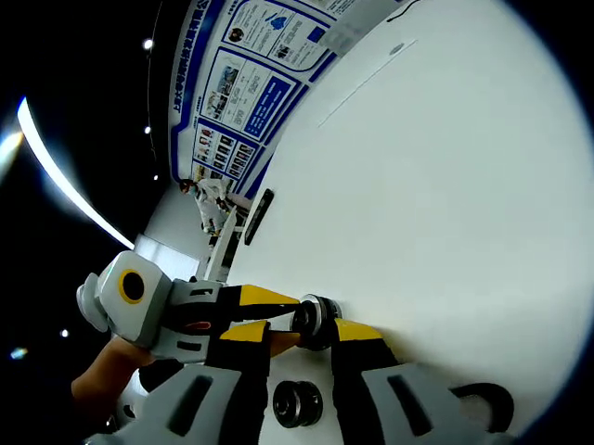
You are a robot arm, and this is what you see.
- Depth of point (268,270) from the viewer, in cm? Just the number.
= 30.2
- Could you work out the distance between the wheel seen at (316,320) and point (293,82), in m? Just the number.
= 2.349
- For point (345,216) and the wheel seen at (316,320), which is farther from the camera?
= point (345,216)
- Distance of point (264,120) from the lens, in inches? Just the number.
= 90.3
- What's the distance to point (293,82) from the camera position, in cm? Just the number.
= 174.2
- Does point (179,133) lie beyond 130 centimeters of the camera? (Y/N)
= Y
